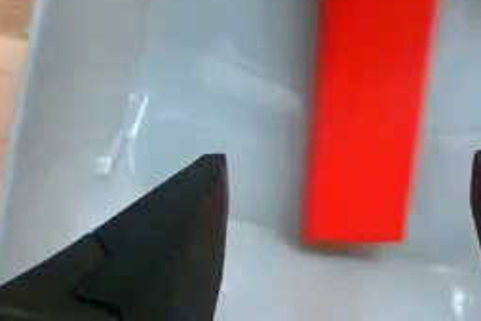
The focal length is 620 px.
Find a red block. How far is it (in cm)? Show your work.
Location: (373, 71)
Edge pixels: (312, 77), (426, 86)
Size in pixels = √((426 - 312)² + (86 - 77)²) = 114 px
True size ≈ 3.1 cm
Distance from the camera = focal length · true size / size in pixels = 620 · 3.1 / 114 = 16.9 cm
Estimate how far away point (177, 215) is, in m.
0.080
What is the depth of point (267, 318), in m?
0.202
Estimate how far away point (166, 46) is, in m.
0.173
